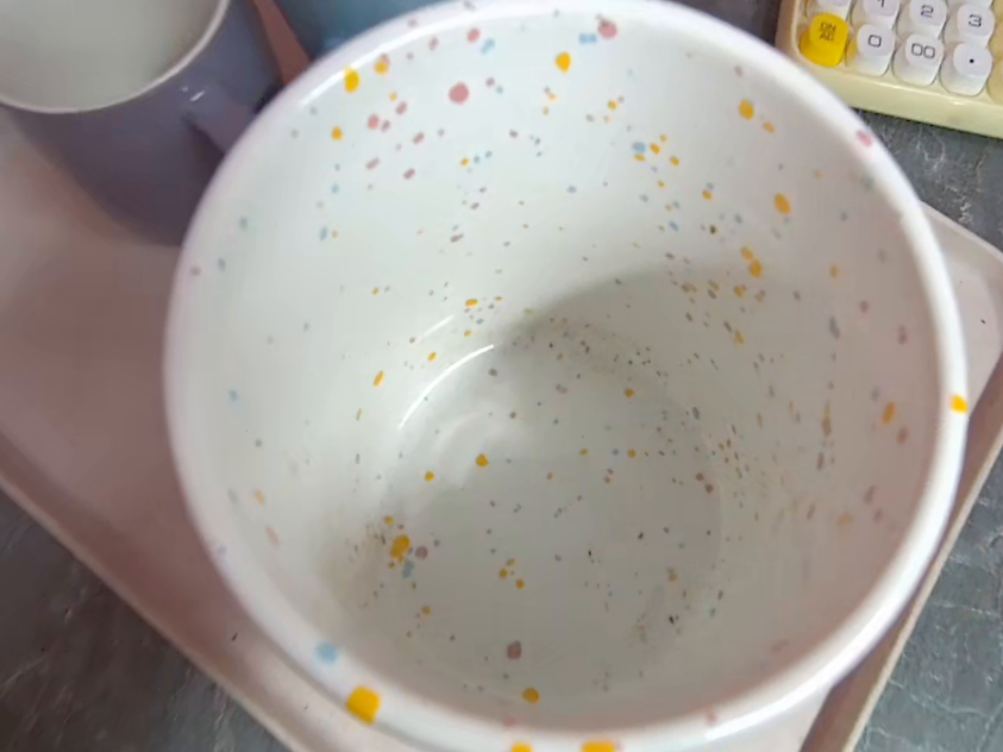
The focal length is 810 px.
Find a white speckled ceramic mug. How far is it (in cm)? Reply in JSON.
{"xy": [564, 349], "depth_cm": 15.0}
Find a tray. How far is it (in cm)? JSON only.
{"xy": [1, 299], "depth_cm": 30.2}
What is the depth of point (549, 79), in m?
0.114
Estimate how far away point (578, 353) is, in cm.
15.0
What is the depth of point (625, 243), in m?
0.132
